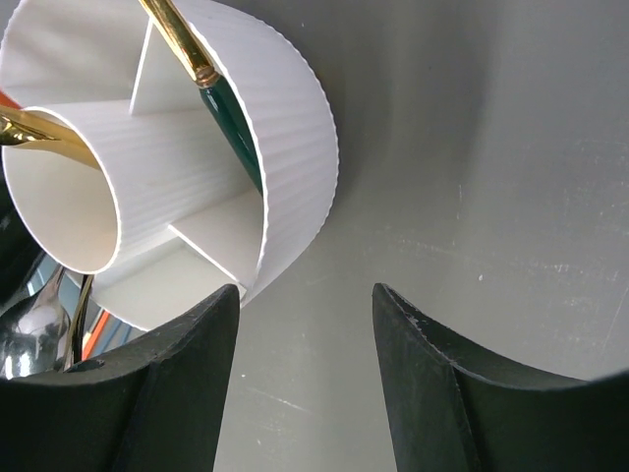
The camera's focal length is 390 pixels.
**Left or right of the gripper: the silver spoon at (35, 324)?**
left

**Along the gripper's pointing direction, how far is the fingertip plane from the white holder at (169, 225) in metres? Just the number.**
0.022

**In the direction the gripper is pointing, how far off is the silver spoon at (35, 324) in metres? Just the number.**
0.006

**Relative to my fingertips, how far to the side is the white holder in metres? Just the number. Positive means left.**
0.054

